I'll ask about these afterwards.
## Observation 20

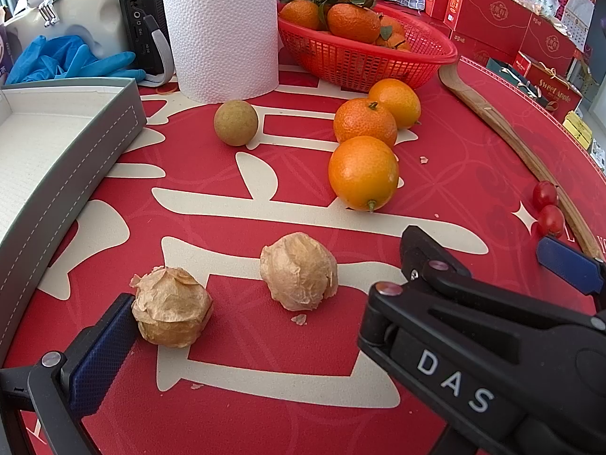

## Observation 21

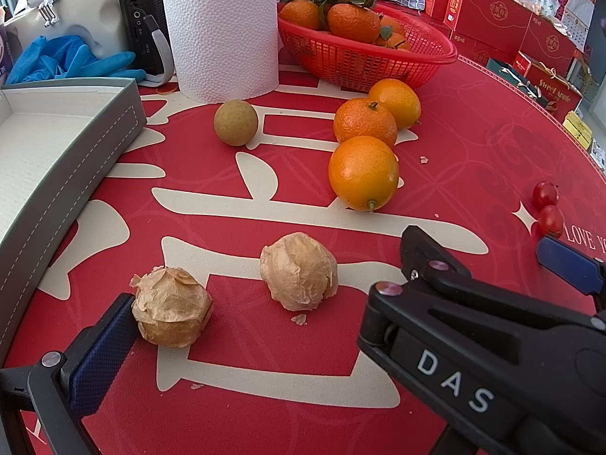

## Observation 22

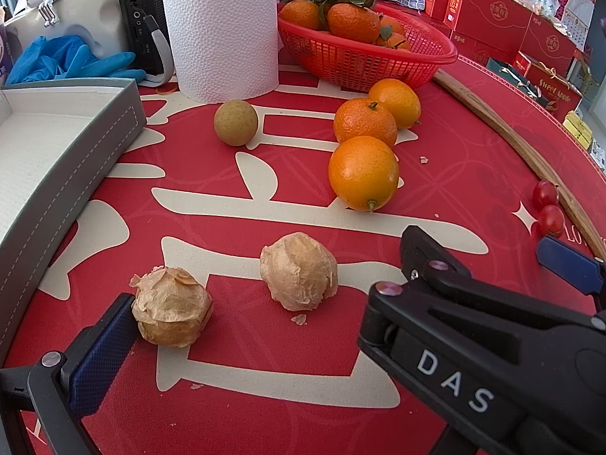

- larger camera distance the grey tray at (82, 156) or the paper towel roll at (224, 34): The paper towel roll
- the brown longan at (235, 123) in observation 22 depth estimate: 153 mm
